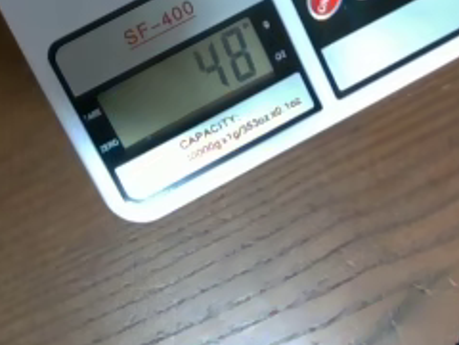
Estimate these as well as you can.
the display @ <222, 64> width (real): 1.9 centimetres
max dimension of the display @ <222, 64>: 5.1 centimetres
